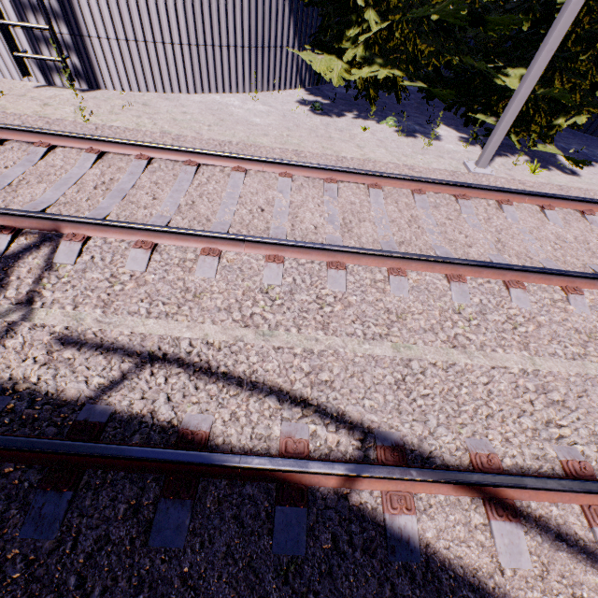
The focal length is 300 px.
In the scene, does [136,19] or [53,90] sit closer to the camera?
[136,19]

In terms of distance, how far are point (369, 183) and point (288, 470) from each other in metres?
4.60

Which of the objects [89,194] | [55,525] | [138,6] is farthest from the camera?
[138,6]

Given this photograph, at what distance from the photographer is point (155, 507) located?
200 centimetres

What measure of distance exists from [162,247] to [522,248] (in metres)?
5.11

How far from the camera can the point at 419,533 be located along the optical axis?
6.79 ft

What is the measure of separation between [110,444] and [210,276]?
6.27 feet

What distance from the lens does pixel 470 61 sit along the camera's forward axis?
21.8 ft

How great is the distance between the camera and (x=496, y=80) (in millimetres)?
6719

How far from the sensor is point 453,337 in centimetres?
338

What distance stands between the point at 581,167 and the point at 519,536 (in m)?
8.46

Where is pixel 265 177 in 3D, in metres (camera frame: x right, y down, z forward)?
(-0.56, -2.03, 5.02)

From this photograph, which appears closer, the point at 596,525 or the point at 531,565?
the point at 531,565

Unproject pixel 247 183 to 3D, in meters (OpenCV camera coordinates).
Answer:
(-0.84, -1.86, 4.83)

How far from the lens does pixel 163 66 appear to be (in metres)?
7.07

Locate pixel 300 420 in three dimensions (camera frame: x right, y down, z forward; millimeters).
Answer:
(12, 1007, 2488)

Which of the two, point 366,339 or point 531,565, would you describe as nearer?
point 531,565

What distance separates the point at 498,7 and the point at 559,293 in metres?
8.08

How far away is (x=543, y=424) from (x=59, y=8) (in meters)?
10.5

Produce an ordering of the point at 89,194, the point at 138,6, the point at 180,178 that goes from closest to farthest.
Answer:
the point at 89,194 < the point at 180,178 < the point at 138,6

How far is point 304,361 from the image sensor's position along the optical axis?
2.95m

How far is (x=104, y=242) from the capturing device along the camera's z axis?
3570mm

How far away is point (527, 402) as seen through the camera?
9.47 feet
